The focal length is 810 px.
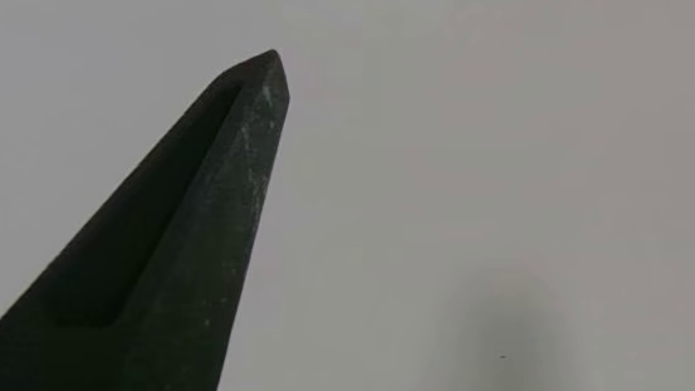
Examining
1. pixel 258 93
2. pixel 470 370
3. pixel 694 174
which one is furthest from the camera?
pixel 694 174

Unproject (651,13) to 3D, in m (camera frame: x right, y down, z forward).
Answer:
(0.114, -0.068, 0.286)

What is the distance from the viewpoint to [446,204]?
0.762ft

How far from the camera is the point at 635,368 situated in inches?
7.66

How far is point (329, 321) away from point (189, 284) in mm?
121

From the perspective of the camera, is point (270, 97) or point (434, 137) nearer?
point (270, 97)

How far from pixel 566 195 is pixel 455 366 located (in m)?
0.063

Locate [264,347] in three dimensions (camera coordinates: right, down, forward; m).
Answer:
(-0.018, 0.036, 0.208)

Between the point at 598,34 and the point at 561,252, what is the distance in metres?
0.100

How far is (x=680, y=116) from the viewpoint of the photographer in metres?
0.249

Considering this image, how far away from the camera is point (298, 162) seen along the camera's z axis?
0.246 metres

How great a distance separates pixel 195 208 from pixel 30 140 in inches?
7.12

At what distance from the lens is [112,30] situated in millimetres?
290

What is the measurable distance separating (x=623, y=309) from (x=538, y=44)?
0.109 m

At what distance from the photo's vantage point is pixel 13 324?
83 mm

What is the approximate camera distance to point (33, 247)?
23.2 cm

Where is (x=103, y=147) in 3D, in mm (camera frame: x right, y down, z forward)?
(-69, -15, 254)

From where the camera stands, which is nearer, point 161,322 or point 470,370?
point 161,322

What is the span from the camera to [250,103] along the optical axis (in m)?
0.112

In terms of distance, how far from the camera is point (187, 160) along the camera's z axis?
4.04 inches

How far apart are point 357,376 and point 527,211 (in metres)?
0.067

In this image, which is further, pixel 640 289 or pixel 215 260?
pixel 640 289

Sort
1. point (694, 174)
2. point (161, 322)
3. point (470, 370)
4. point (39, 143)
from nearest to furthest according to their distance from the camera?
point (161, 322) < point (470, 370) < point (694, 174) < point (39, 143)
